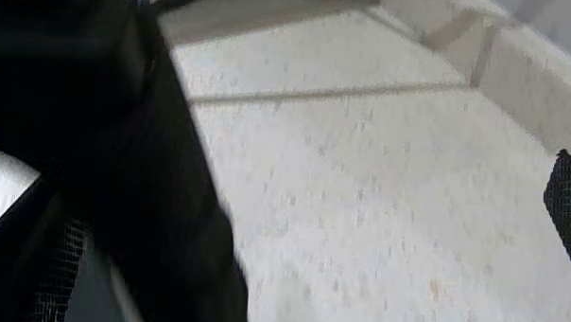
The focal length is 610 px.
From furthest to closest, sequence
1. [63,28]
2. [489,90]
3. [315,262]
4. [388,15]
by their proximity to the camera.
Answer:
[388,15]
[489,90]
[315,262]
[63,28]

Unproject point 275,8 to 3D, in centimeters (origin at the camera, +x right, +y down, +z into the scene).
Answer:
(-0.7, -10.4, 43.4)

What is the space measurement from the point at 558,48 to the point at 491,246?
12.7cm

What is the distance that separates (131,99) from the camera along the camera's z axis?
0.247 feet

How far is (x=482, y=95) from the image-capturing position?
1.261 feet

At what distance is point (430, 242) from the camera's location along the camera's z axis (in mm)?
291

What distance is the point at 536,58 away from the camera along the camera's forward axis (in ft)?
1.136

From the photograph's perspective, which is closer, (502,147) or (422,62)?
(502,147)

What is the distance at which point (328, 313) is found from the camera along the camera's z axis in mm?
257

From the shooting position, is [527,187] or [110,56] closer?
[110,56]

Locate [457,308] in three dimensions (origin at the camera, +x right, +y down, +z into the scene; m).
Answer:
(0.075, 0.064, 0.265)

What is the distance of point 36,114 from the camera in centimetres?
7.2

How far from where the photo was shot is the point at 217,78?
0.367m

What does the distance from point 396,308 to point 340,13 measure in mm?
242

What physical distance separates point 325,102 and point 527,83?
115 mm

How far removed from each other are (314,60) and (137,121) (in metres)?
0.323

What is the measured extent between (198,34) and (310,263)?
0.620ft

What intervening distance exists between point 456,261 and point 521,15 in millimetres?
164

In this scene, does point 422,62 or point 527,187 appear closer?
point 527,187

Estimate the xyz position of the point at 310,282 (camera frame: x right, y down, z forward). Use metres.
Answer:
(0.011, 0.054, 0.268)

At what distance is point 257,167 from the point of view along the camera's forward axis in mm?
317

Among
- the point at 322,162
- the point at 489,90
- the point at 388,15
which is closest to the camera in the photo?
the point at 322,162

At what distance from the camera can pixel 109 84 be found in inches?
2.84
